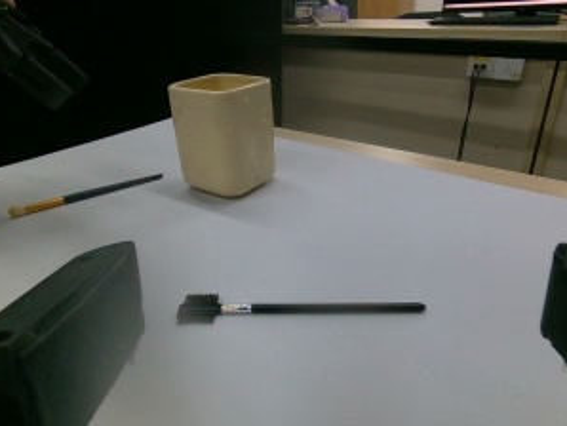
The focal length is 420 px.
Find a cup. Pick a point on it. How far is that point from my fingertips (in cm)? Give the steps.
Where the fingertips would meet: at (336, 251), depth ≈ 11.2 cm
Cup: at (221, 109), depth ≈ 37.7 cm
Ahead = object depth - fingertip depth = 37.7 - 11.2 = 26.5 cm
Right of the fingertips ≈ -8.3 cm
Down from the fingertips ≈ -11.4 cm
Total distance = √(ahead² + right² + down²) = √(26.5² + (-8.3)² + (-11.4)²) = 30.0 cm
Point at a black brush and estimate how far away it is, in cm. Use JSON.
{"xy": [202, 307], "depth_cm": 27.5}
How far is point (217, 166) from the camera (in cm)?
40.7
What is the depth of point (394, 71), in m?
1.503
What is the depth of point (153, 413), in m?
0.211
